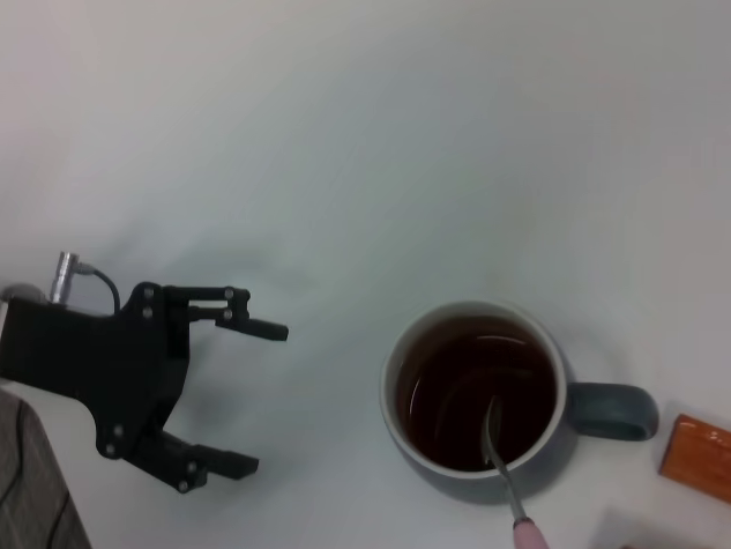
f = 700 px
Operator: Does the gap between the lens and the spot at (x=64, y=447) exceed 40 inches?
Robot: Nope.
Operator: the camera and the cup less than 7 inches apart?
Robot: Nope.
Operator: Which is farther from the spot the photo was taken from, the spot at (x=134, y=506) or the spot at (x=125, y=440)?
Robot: The spot at (x=134, y=506).
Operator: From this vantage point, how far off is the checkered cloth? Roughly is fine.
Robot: I don't see any checkered cloth in this image.
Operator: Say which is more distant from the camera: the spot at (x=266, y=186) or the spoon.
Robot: The spot at (x=266, y=186) is further away.
